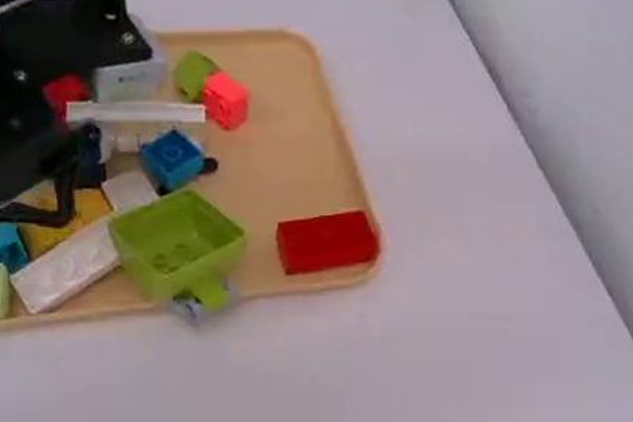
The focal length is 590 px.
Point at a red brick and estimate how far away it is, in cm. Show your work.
Pixel: (327, 242)
Endpoints: (278, 250), (376, 235)
Apparent size = sqrt((376 - 278)^2 + (250 - 235)^2) = 99 px
Real size: about 7.0 cm
Distance from the camera = focal length * real size / apparent size = 590 * 7.0 / 99 = 41.7 cm
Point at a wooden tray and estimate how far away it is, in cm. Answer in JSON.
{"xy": [324, 121], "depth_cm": 48.8}
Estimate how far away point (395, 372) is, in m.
0.382
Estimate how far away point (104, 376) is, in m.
0.359
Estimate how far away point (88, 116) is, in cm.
41.0
